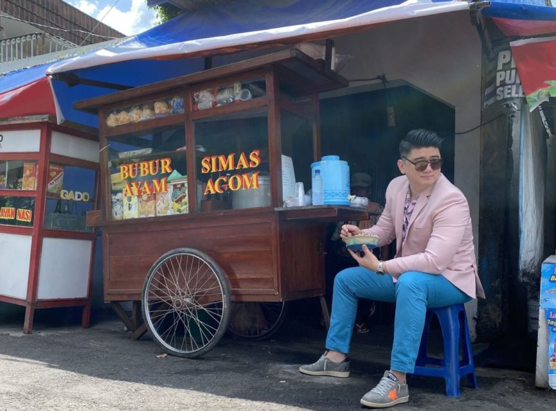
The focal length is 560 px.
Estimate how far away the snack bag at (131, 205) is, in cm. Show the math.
Opposite edges: (130, 195), (130, 218)
Real span ≈ 20.0 cm
Span in the image = 218 − 195 = 23 px
Distance from the camera = focal length × real span / span in the image = 560 × 20.0 / 23 = 487.0 cm
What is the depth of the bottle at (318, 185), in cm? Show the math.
Opposite edges: (317, 169), (317, 205)
Real span ≈ 26.3 cm
Span in the image = 205 − 169 = 36 px
Distance from the camera = focal length × real span / span in the image = 560 × 26.3 / 36 = 409.1 cm
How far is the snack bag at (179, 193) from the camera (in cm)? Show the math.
Opposite edges: (178, 178), (179, 213)
Real span ≈ 28.3 cm
Span in the image = √((179 − 178)² + (213 − 178)²) = 35 px
Distance from the camera = focal length × real span / span in the image = 560 × 28.3 / 35 = 452.8 cm
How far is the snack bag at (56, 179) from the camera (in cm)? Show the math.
Opposite edges: (57, 164), (54, 194)
Real span ≈ 28.8 cm
Span in the image = √((57 − 54)² + (194 − 164)²) = 30 px
Distance from the camera = focal length × real span / span in the image = 560 × 28.8 / 30 = 537.6 cm
